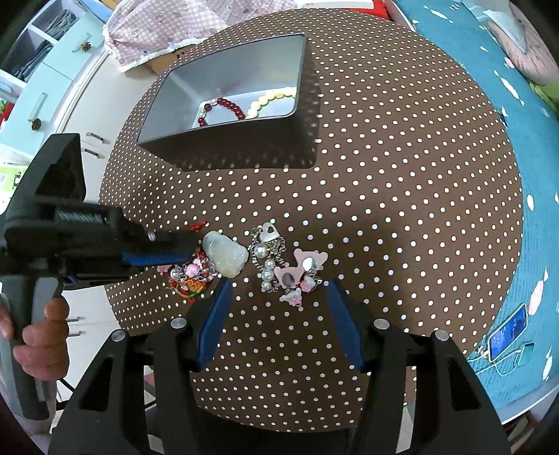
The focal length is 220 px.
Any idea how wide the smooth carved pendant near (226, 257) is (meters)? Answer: 0.03m wide.
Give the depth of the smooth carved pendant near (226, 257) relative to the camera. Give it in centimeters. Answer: 16cm or so.
